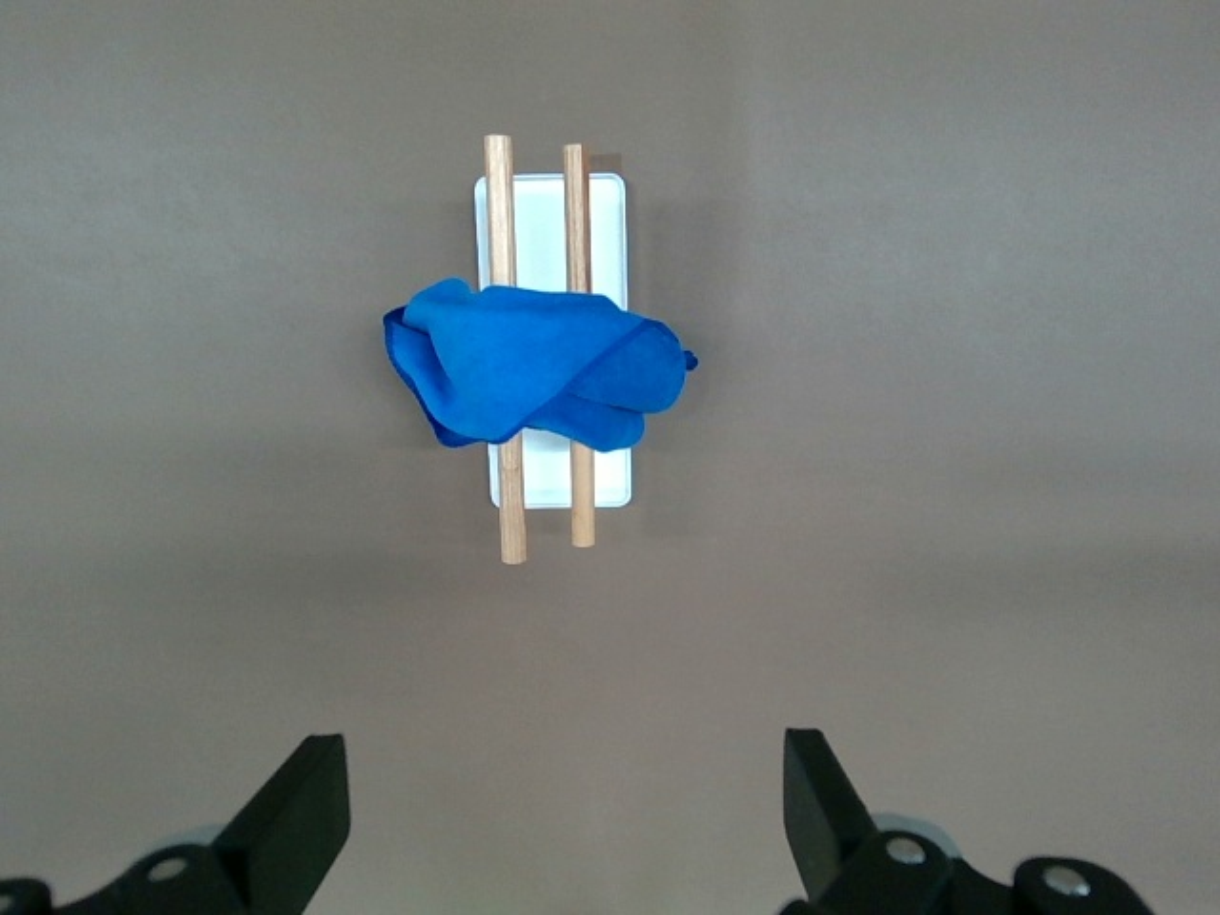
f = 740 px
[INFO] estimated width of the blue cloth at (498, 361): 7.5 centimeters
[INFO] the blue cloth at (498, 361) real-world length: 19.2 centimeters
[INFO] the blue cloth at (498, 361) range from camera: 40.2 centimeters
